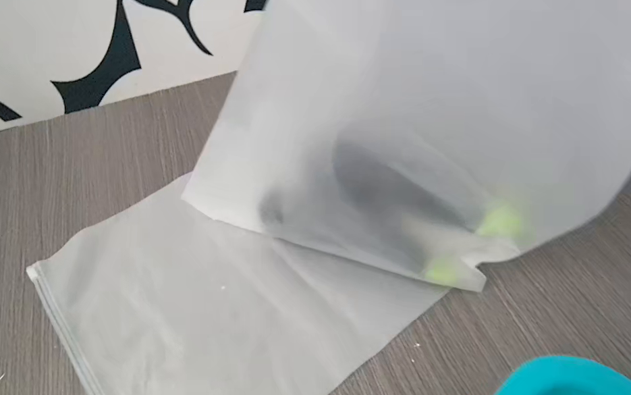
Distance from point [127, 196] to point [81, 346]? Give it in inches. Roughly 6.1 inches.
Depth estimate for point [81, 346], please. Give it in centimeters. It's about 32.1 centimeters away.
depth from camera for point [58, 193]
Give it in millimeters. Looks like 436 millimeters.
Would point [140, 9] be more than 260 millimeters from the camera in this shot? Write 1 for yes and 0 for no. 1
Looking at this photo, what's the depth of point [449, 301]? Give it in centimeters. Roughly 34.9 centimeters from the viewpoint.
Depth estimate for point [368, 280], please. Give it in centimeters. Its depth is about 35.9 centimeters.
